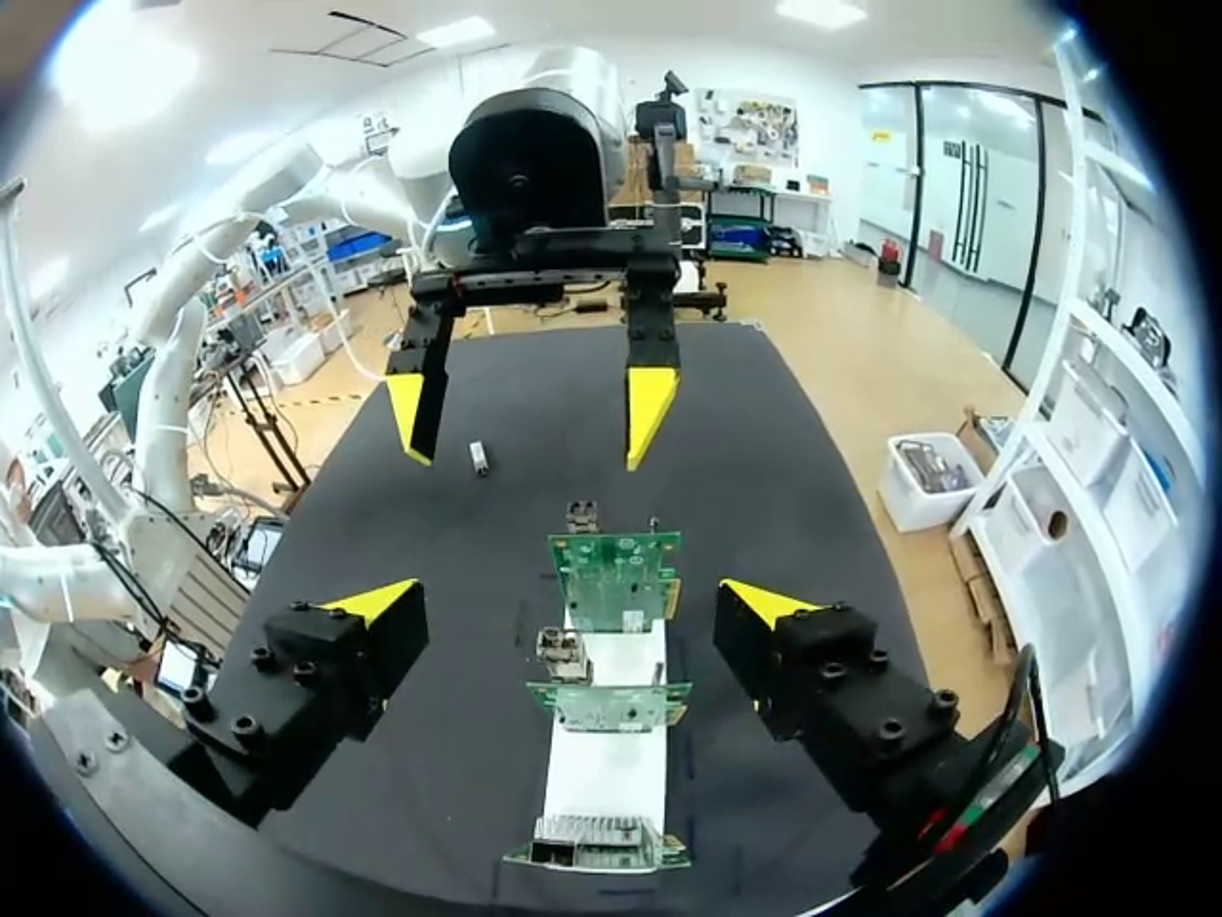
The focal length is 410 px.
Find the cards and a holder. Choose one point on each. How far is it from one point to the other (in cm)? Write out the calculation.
Cards: at (615, 575), depth ≈ 21.4 cm
Holder: at (608, 774), depth ≈ 19.8 cm
Gap across the image ≈ 14.2 cm
Depth gap = 21.4 - 19.8 = 1.6 cm
Total distance = sqrt(gap across the image^2 + depth gap^2) = sqrt(14.2^2 + 1.6^2) = 14.3 cm
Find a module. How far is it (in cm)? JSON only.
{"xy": [480, 457], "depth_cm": 46.2}
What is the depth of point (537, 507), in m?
0.405
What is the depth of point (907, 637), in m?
0.232
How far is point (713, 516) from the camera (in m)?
0.371
